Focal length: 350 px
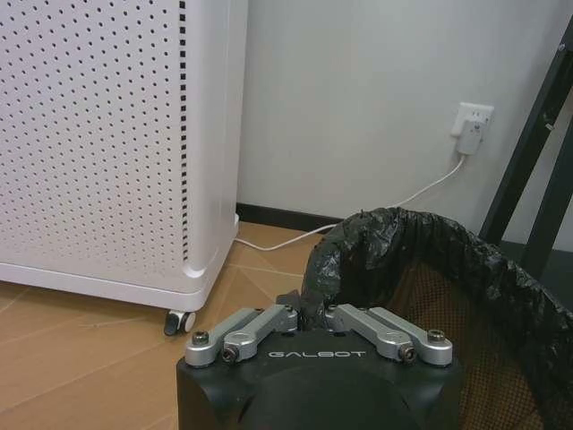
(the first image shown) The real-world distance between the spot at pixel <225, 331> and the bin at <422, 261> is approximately one hundred eighty millimetres.
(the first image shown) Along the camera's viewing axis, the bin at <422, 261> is two hundred seventy-three millimetres out.
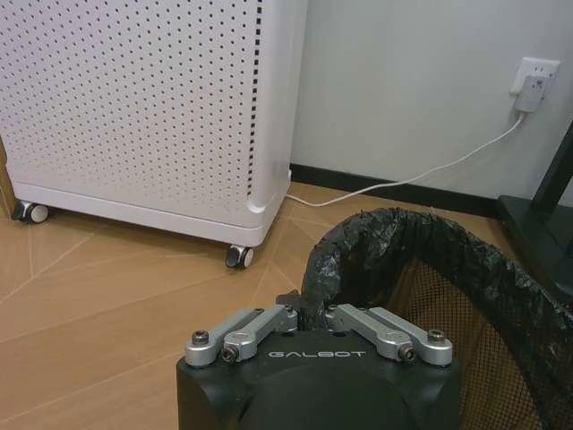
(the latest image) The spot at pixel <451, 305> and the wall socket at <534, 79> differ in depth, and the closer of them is the spot at pixel <451, 305>.
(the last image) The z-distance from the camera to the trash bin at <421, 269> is two hundred seventy-six millimetres.
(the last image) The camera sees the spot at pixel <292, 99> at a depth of seven hundred fifty-two millimetres.
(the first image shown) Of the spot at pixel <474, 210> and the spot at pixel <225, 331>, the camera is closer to the spot at pixel <225, 331>.
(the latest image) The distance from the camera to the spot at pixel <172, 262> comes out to seven hundred twenty-seven millimetres.
